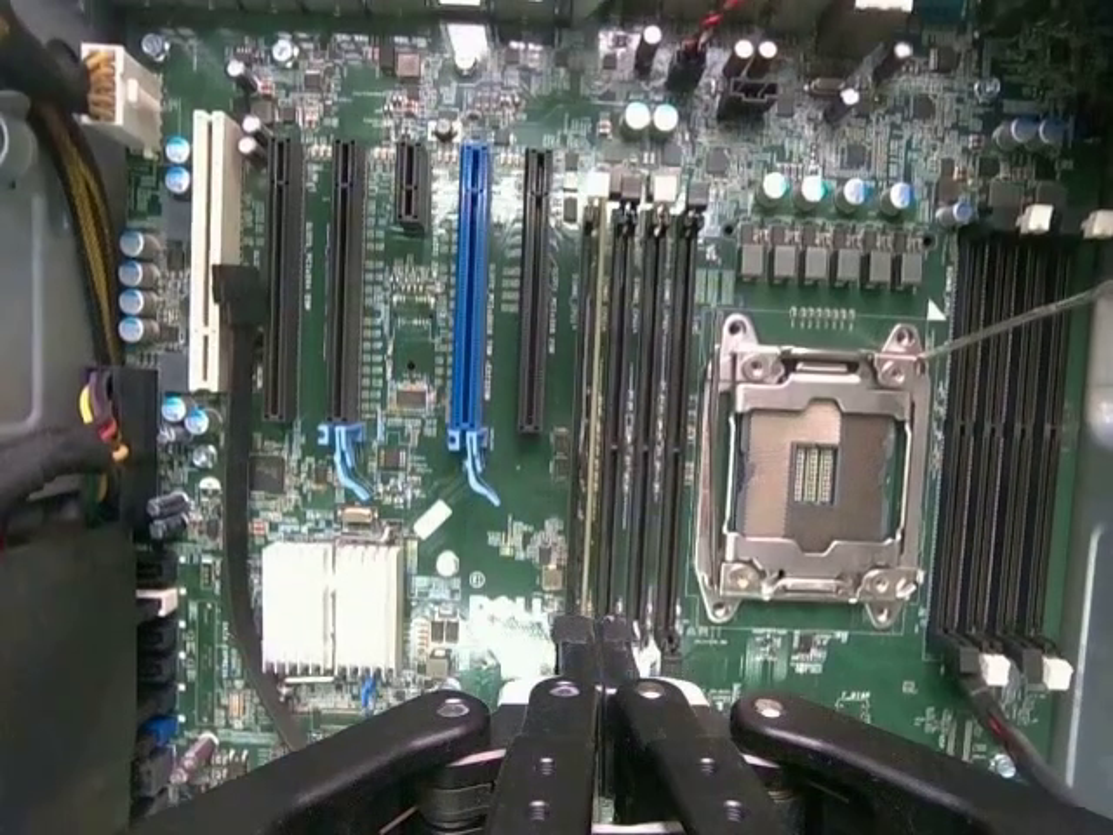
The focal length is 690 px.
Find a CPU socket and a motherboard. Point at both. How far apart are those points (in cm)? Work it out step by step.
CPU socket: at (813, 435), depth ≈ 22.7 cm
Motherboard: at (619, 286), depth ≈ 22.5 cm
Difference in the image plane ≈ 8.1 cm
Depth difference = 22.7 − 22.5 = 0.2 cm
Total distance = √(difference in the image plane² + depth difference²) = √(8.1² + 0.2²) = 8.1 cm
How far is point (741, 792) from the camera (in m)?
0.08
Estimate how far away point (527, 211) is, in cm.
22.1
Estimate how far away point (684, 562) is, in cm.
23.1
